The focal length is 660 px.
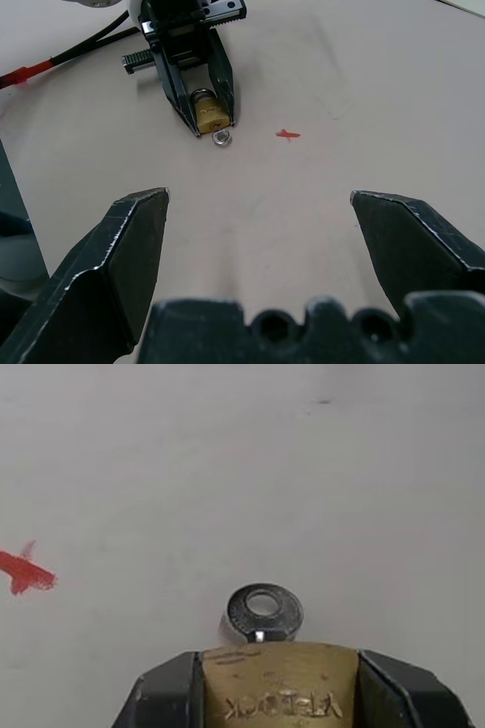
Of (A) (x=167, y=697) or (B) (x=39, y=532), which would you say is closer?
(A) (x=167, y=697)

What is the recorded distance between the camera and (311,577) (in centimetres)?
10.8

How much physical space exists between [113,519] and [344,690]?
0.175 feet

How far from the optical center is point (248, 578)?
108 millimetres

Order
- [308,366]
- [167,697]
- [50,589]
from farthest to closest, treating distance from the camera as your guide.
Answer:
[308,366] > [50,589] > [167,697]

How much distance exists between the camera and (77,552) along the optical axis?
11.6 centimetres

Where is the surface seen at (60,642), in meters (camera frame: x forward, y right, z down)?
(0.100, -0.028, 0.015)

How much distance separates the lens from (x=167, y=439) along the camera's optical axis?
5.51 inches

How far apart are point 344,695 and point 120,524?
0.05 meters

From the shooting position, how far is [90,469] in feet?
0.43

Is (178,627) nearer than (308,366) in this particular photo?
Yes

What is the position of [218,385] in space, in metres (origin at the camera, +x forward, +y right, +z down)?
(0.154, -0.006, -0.036)

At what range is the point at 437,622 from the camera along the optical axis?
3.88 inches

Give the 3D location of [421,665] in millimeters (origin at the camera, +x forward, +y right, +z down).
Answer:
(97, 27, 18)

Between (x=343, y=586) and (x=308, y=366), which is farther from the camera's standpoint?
(x=308, y=366)

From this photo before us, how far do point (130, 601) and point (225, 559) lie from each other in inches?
0.70

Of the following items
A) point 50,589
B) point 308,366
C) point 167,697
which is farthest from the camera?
point 308,366

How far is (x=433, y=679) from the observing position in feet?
0.29

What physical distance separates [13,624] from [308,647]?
1.86 inches

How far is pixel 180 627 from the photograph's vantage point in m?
0.10

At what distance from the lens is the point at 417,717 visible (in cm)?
7.5

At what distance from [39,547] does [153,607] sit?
0.089ft

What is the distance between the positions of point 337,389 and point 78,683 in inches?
3.65
